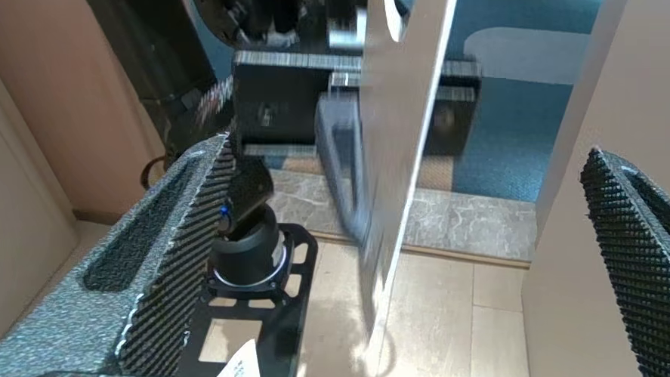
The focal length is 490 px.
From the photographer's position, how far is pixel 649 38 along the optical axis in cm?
61.9

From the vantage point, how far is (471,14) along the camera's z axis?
4.132 feet

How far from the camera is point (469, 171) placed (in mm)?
1475

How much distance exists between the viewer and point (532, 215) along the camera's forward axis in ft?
4.43

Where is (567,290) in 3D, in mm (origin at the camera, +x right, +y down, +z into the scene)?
(419, 185, 858)

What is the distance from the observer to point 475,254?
4.153 ft

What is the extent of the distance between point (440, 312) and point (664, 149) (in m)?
0.70

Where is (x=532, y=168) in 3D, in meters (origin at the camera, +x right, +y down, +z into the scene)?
(0.604, -0.060, 1.461)

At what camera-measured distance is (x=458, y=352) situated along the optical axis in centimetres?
105.3

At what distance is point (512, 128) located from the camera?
4.566 feet

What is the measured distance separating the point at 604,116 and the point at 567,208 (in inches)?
8.78

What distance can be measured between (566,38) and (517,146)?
0.34 m

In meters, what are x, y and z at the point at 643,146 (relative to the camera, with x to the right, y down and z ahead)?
(0.397, -0.055, 0.604)

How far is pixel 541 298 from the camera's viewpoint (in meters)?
1.01

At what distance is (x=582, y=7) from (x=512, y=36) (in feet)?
0.60

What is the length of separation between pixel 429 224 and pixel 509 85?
1.470ft

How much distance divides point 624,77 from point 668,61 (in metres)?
0.14

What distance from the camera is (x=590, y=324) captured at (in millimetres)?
726
